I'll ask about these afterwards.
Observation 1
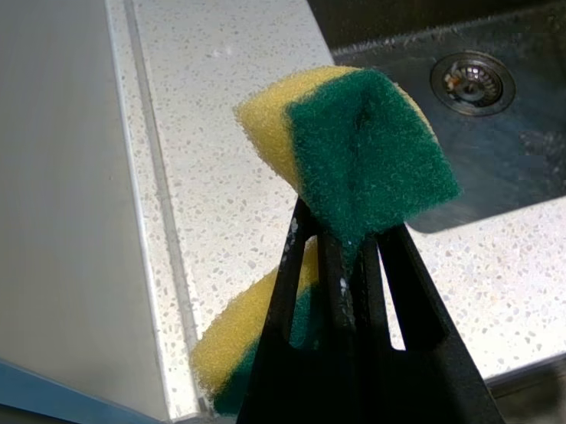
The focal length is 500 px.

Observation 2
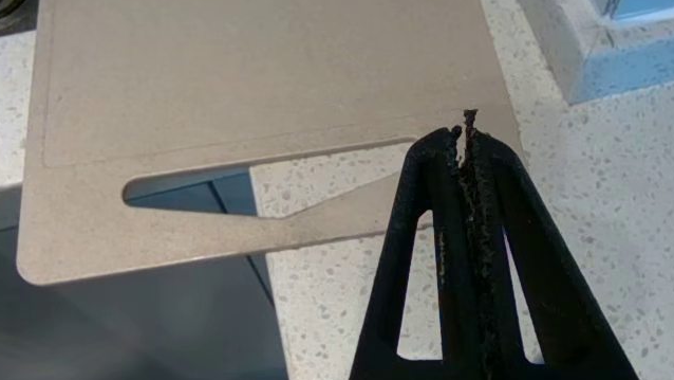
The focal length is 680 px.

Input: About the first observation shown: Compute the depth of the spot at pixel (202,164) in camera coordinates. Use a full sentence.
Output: Looking through the camera, the spot at pixel (202,164) is about 36.7 cm away.
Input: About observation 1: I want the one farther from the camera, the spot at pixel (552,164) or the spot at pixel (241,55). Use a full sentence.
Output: Of the spot at pixel (552,164) and the spot at pixel (241,55), the more remote from the camera is the spot at pixel (552,164).
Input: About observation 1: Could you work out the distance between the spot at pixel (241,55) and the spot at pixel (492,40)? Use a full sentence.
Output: Between the spot at pixel (241,55) and the spot at pixel (492,40), the distance is 47.5 cm.
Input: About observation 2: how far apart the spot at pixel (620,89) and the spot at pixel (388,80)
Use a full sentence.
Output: A string stretched from the spot at pixel (620,89) to the spot at pixel (388,80) would measure 12.2 cm.
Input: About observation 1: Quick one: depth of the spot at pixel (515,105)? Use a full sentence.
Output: In camera coordinates, the spot at pixel (515,105) has a depth of 65.8 cm.
